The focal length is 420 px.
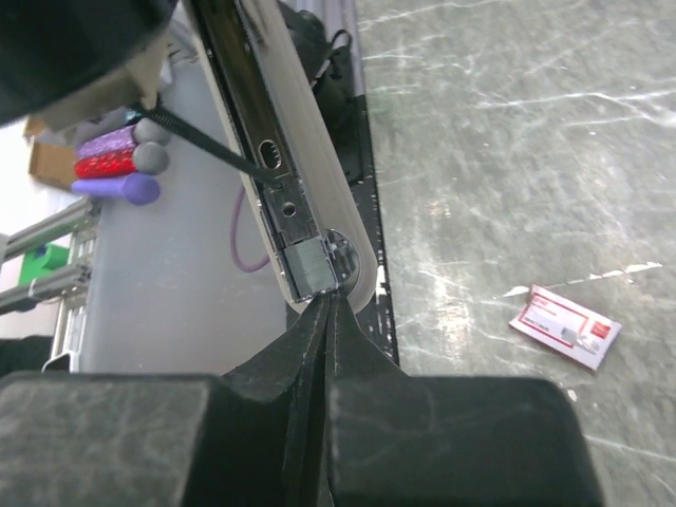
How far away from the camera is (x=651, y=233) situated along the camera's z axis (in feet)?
1.033

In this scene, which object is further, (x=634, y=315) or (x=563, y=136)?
(x=563, y=136)

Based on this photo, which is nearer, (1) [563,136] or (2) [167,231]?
(1) [563,136]

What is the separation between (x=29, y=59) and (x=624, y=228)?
379mm

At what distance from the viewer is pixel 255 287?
1.591 feet

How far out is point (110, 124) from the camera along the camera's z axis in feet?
2.368

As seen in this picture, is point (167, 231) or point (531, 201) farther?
point (167, 231)

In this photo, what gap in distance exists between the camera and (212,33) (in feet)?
0.467

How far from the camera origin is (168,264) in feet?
1.886

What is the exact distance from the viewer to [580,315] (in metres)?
0.311

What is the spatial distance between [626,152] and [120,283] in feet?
2.124

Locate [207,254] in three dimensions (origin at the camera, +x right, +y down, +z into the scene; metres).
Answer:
(-0.181, 0.003, 0.541)

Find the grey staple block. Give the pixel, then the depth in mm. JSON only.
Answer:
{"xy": [308, 267], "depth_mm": 143}

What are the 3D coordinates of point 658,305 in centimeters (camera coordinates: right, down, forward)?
(22.8, 4.0, 29.9)

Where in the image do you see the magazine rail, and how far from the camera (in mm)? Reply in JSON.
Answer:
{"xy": [259, 148], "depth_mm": 143}

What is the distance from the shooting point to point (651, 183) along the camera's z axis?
325mm

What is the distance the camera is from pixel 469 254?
1.242 ft

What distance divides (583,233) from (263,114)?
298 mm

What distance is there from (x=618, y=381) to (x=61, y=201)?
8.418 ft
